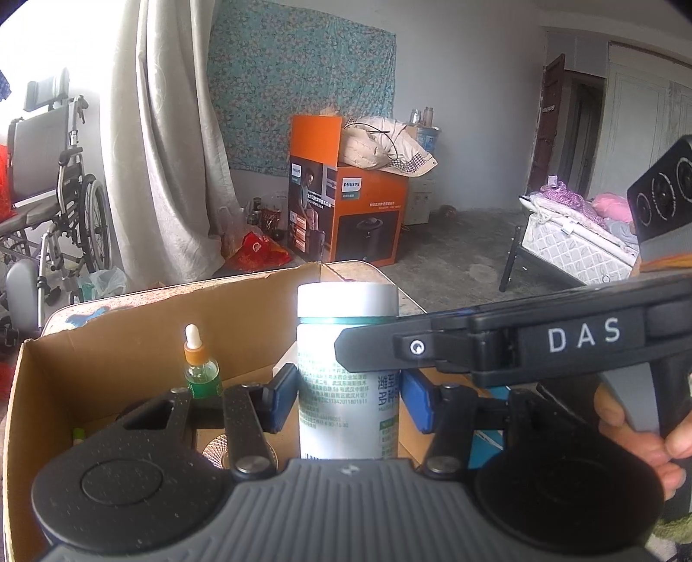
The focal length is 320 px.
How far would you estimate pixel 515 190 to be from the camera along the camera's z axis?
3.168 metres

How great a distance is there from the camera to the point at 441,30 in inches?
71.02

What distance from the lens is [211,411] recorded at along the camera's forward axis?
0.088 m

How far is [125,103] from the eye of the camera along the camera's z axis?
0.742 m

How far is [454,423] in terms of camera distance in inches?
3.05

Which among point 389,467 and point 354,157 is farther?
point 354,157

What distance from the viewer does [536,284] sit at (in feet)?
5.480

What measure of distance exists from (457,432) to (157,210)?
123.8 centimetres

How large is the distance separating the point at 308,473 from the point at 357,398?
62 millimetres

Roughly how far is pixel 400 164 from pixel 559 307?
146.7 centimetres

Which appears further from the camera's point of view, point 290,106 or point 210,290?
point 290,106

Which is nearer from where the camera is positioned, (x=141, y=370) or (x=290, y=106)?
(x=141, y=370)

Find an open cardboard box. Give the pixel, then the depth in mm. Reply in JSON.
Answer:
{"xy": [108, 342], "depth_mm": 222}

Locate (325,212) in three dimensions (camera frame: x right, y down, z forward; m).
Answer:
(-0.102, -0.368, 1.383)

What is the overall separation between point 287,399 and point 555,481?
0.096 m

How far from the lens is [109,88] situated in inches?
26.69

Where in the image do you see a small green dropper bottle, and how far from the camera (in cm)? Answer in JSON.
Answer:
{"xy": [200, 368], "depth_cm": 25.2}

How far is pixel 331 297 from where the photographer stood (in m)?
0.119

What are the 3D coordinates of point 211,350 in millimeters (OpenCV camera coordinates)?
(-134, 53, 293)
